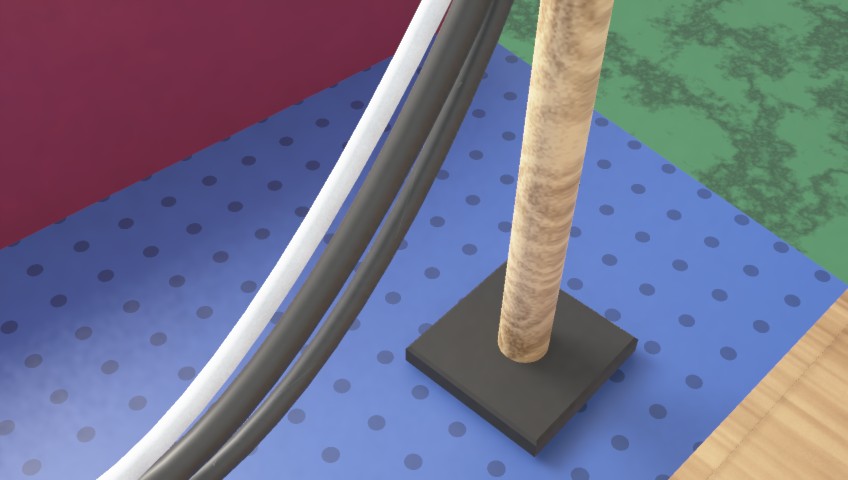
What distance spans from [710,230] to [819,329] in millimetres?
329

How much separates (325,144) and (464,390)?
23.6cm

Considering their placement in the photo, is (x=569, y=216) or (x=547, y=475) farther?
(x=547, y=475)

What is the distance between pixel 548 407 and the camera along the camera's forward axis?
557mm

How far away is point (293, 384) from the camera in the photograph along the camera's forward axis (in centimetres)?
39.5

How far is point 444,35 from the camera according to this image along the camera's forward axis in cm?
35.4

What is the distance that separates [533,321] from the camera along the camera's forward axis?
549mm

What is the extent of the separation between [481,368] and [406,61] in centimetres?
27.3

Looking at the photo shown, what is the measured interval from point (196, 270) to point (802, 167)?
1482mm

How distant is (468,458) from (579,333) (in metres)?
0.101

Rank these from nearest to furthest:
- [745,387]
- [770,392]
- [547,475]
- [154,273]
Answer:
1. [770,392]
2. [547,475]
3. [745,387]
4. [154,273]

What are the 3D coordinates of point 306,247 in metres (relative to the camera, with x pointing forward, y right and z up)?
(0.348, -0.040, -0.003)

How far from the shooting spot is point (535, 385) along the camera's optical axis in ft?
1.860

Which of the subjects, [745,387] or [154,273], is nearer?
[745,387]

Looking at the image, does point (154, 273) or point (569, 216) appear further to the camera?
point (154, 273)

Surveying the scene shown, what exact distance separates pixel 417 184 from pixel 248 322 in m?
0.086

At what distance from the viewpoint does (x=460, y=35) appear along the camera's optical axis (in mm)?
352

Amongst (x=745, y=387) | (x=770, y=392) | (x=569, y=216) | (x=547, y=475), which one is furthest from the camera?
(x=745, y=387)

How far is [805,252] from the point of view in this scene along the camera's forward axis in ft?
5.611

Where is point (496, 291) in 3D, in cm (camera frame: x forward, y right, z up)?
(61.2, 4.4, -3.1)

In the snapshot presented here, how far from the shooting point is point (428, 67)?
1.173 ft

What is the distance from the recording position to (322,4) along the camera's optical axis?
0.708m

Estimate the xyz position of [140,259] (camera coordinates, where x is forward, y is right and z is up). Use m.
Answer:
(0.643, -0.180, -0.012)
